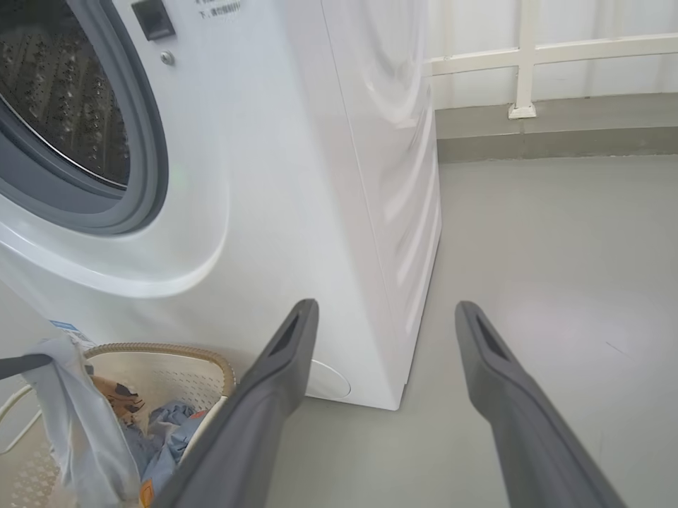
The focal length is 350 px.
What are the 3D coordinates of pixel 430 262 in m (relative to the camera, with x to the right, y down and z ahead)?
(0.158, 0.015, 0.593)

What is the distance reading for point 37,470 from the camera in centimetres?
43.7

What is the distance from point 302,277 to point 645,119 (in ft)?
3.103

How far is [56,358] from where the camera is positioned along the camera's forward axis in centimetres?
37.9

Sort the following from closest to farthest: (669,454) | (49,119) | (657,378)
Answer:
(669,454), (657,378), (49,119)

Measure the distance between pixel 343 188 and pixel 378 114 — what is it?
0.098m

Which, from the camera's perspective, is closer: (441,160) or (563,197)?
(563,197)

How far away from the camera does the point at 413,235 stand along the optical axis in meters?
0.453

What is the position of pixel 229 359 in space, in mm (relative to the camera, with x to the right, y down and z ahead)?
(-139, 136, 464)

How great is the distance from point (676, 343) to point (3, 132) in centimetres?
86.6

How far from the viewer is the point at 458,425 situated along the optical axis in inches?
16.34

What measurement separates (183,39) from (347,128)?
11.2 centimetres

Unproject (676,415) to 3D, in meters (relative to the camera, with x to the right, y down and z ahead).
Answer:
(0.380, 0.185, 0.346)

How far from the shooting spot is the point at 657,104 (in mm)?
801

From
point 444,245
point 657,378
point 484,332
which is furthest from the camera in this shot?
point 444,245

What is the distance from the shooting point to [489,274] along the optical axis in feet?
1.946

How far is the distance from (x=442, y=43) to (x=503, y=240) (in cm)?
58.6

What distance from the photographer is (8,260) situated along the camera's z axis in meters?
0.479

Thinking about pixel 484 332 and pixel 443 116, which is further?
pixel 443 116

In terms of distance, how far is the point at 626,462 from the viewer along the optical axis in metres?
0.330

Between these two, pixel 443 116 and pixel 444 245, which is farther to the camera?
pixel 443 116

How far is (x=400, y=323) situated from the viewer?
0.408 metres

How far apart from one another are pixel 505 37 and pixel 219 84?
35.87 inches
